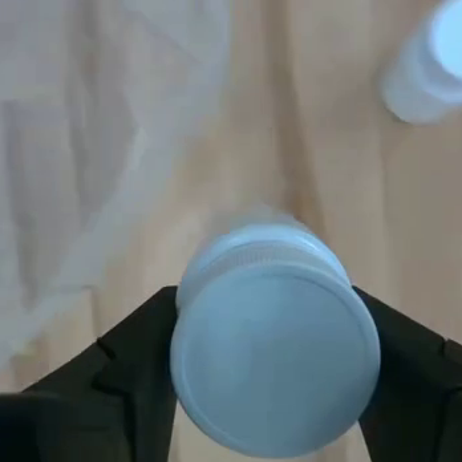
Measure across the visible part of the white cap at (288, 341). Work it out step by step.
Actual size ≈ 3.6 cm
Edge pixels: (173, 341), (377, 341)
Size in pixels = 377 - 173 = 204 px
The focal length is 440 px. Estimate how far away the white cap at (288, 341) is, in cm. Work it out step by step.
Depth = focal length · actual size / size in pixels = 440 · 3.6 / 204 = 7.8 cm
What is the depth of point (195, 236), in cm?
25.5
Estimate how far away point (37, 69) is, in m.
0.26
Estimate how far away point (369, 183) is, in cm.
24.4
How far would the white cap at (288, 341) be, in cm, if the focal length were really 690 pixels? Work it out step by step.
Depth = focal length · actual size / size in pixels = 690 · 3.6 / 204 = 12.2 cm
